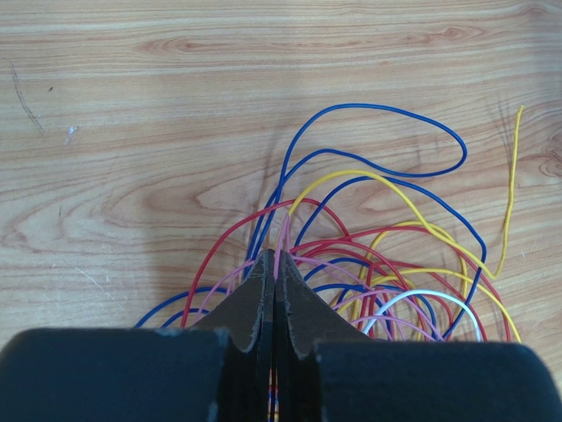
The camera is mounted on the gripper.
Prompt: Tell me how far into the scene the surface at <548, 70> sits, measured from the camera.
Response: about 23.4 centimeters

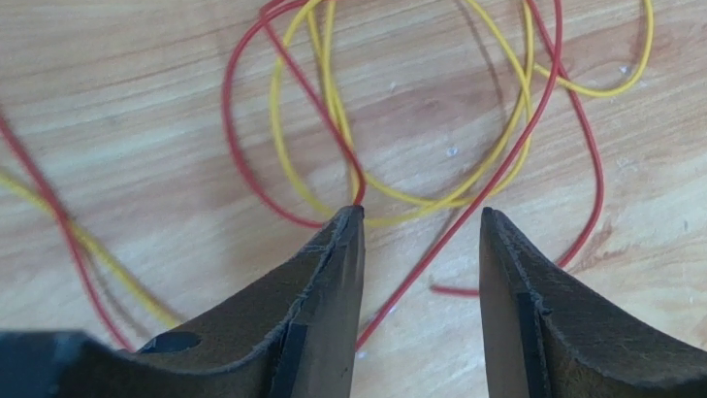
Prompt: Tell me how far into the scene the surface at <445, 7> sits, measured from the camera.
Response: about 19.5 centimeters

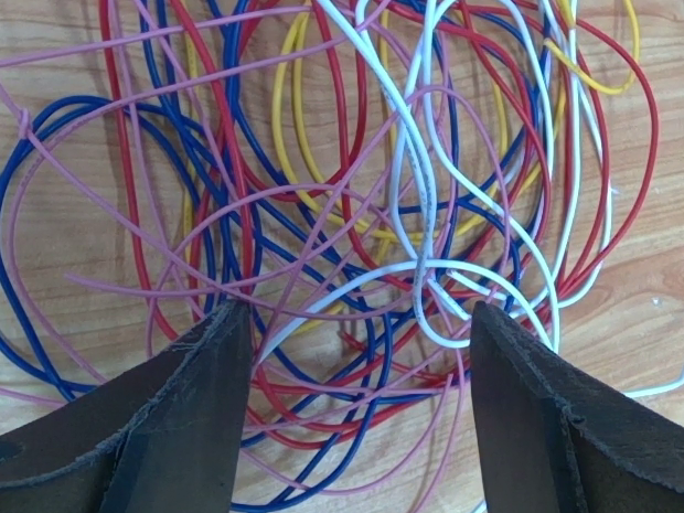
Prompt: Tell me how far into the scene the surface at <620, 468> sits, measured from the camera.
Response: about 6.8 centimeters

